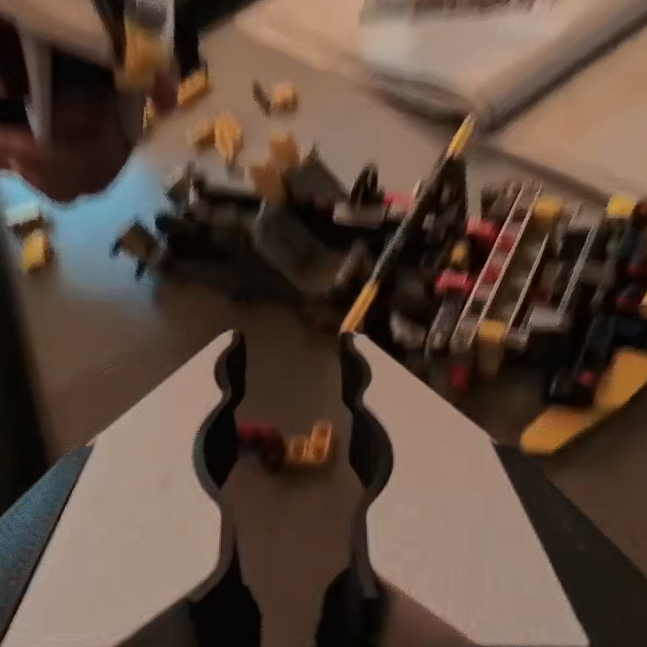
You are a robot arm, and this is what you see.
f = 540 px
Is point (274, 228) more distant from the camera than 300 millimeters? no
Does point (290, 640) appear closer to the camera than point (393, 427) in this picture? no
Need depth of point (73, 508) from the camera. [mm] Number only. 76
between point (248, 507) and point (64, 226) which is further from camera point (64, 226)
